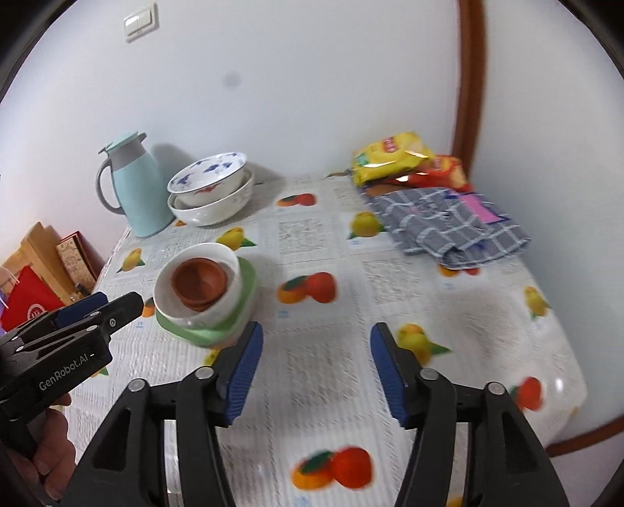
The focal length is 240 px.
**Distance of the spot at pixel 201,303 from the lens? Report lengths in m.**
0.257 m.

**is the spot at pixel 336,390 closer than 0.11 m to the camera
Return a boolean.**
False

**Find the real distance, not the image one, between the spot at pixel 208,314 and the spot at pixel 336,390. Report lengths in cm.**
16.4 cm.

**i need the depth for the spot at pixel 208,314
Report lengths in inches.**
9.5 in.

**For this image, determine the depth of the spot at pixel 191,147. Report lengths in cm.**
47.9 cm.

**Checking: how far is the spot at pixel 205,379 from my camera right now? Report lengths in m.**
0.069 m.

